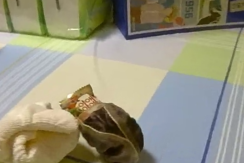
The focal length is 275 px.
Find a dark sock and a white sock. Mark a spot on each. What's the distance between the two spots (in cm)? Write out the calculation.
Dark sock: pixel (114, 134), depth ≈ 20.5 cm
White sock: pixel (31, 141), depth ≈ 21.3 cm
Difference in the image plane ≈ 7.0 cm
Depth difference = 21.3 - 20.5 = 0.8 cm
Straight-line distance = sqrt(difference in the image plane^2 + depth difference^2) = sqrt(7.0^2 + 0.8^2) = 7.0 cm
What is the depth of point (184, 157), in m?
0.247
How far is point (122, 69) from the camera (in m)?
0.360
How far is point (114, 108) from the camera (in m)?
0.219
